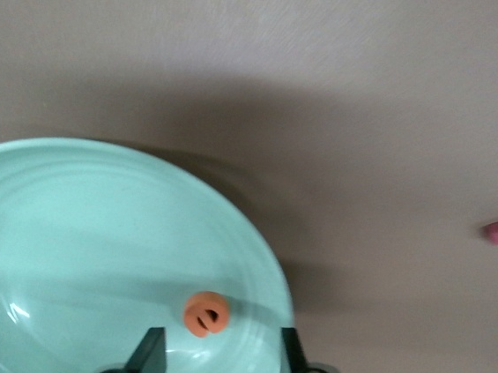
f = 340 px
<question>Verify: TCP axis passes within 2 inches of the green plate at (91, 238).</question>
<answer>No</answer>
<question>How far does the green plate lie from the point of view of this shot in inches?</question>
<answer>6.9 inches</answer>
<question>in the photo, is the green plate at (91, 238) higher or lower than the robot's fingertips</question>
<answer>Higher</answer>
